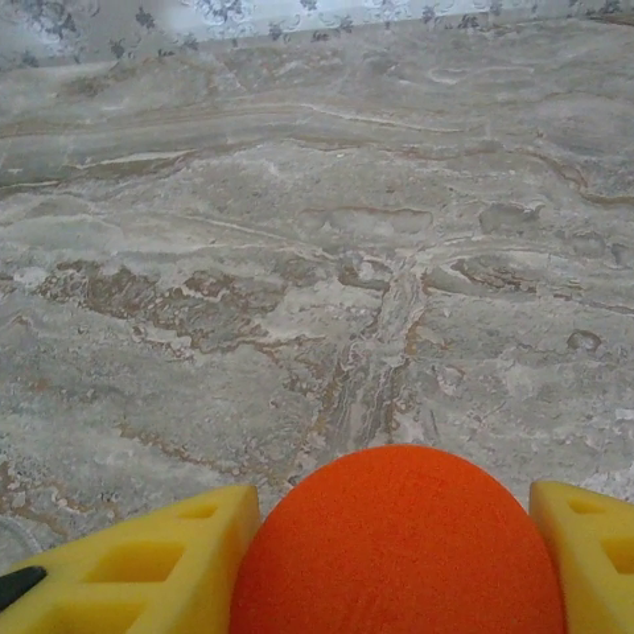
Give me the range from the camera to the orange bottle located at (x=398, y=547). Round it. Looks like 7 cm.
